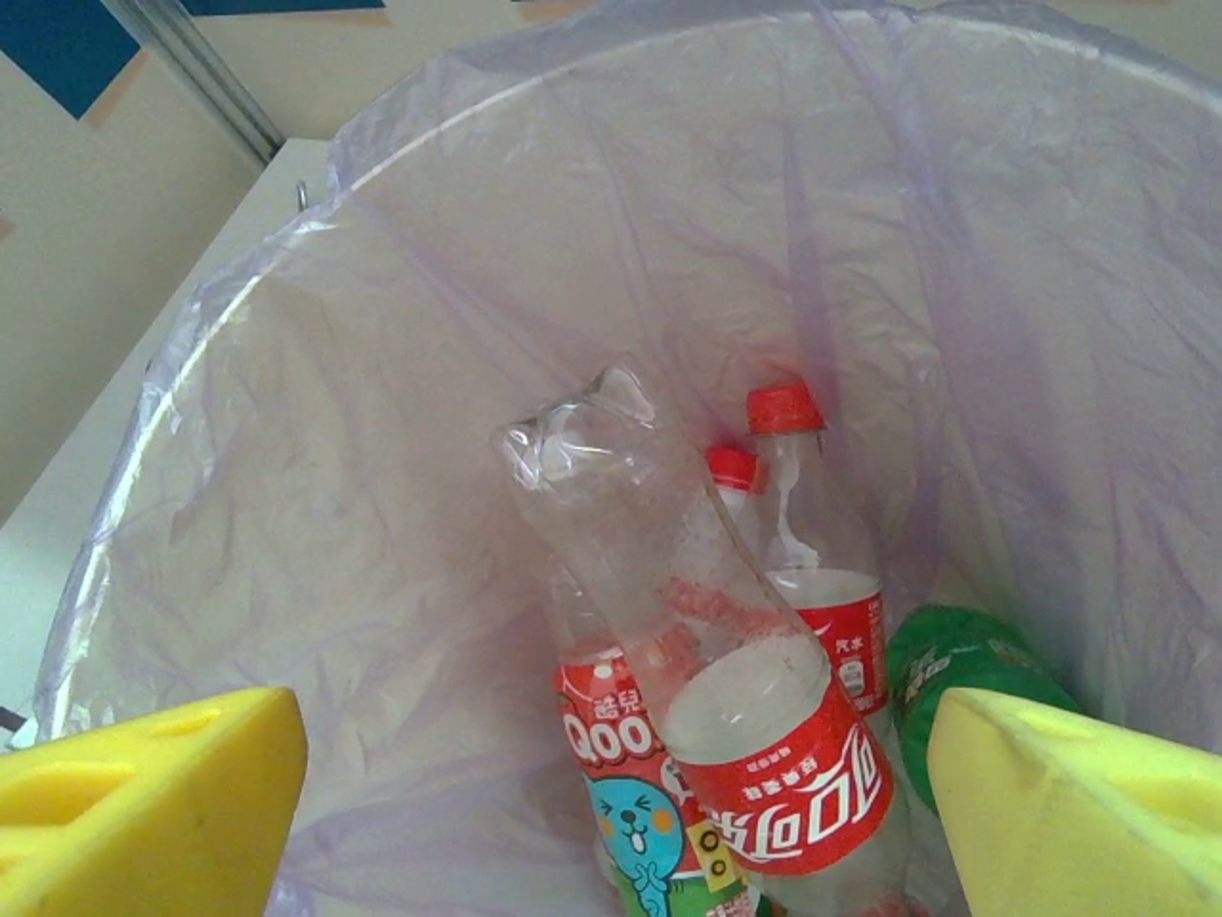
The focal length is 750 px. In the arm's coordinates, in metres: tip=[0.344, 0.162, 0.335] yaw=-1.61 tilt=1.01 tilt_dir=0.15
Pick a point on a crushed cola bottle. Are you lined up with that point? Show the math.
Crushed cola bottle: at (764, 746)
Where the gripper would land if it went straight down: (760, 815)
Gap right in the picture ≈ 0.004 m
Gap up in the picture ≈ 0.018 m
Picture right, in the arm's axes = (cos(yaw), sin(yaw)) = (cos(-1.61), sin(-1.61)) = (-0.039, -0.999)
Picture up, in the arm's axes = (-sin(yaw), cos(yaw)) = (0.999, -0.039)
Move = gap right × picture right + gap up × picture up = 0.004 × (-0.039, -0.999) + 0.018 × (0.999, -0.039) = (0.018, -0.005) m
Goal = tip + move = (0.344, 0.162) + (0.018, -0.005) = (0.362, 0.157) m
Length of the move = √(0.018² + (-0.005)²) = 0.019 m
Lined up (within 0.02 m)? 0.019 < 0.02, so yes
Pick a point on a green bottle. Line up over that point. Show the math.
Green bottle: at (963, 669)
Where the gripper would land if it went straight down: (760, 815)
Gap right in the picture ≈ 0.071 m
Gap up in the picture ≈ 0.049 m
Picture right, in the arm's axes = (cos(yaw), sin(yaw)) = (cos(-1.61), sin(-1.61)) = (-0.039, -0.999)
Picture up, in the arm's axes = (-sin(yaw), cos(yaw)) = (0.999, -0.039)
Move = gap right × picture right + gap up × picture up = 0.071 × (-0.039, -0.999) + 0.049 × (0.999, -0.039) = (0.046, -0.073) m
Goal = tip + move = (0.344, 0.162) + (0.046, -0.073) = (0.390, 0.089) m
Length of the move = √(0.046² + (-0.073)²) = 0.086 m
Lined up already (within 0.02 m)? 0.086 ≥ 0.02, so no
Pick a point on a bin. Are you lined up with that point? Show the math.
Bin: at (382, 344)
Where the gripper would land if it went straight down: (760, 815)
Gap right in the picture ≈ -0.099 m
Gap up in the picture ≈ 0.132 m
Picture right, in the arm's axes = (cos(yaw), sin(yaw)) = (cos(-1.61), sin(-1.61)) = (-0.039, -0.999)
Picture up, in the arm's axes = (-sin(yaw), cos(yaw)) = (0.999, -0.039)
Move = gap right × picture right + gap up × picture up = -0.099 × (-0.039, -0.999) + 0.132 × (0.999, -0.039) = (0.136, 0.094) m
Goal = tip + move = (0.344, 0.162) + (0.136, 0.094) = (0.480, 0.256) m
Length of the move = √(0.136² + 0.094²) = 0.165 m
Lined up (within 0.02 m)? 0.165 ≥ 0.02, so no
